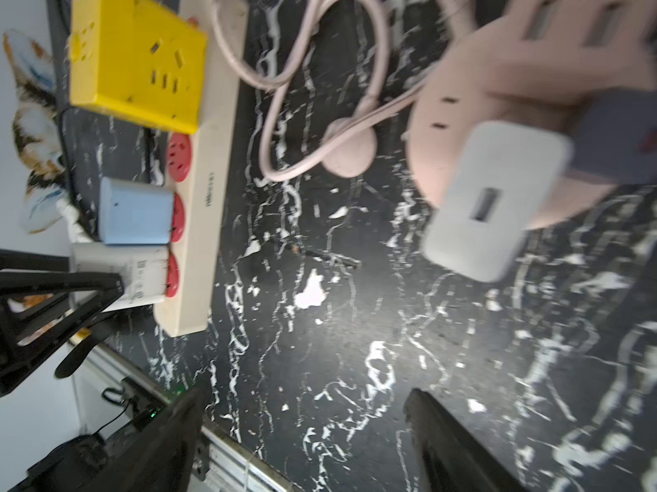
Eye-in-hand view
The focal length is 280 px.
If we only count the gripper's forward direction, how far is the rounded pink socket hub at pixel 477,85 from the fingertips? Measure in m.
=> 0.105
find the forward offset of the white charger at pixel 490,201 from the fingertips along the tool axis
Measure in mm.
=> 39
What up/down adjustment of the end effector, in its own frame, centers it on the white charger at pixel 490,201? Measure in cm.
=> up 5.6
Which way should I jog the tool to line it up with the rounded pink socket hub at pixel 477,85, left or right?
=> right
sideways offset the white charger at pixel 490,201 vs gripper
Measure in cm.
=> right 6.9
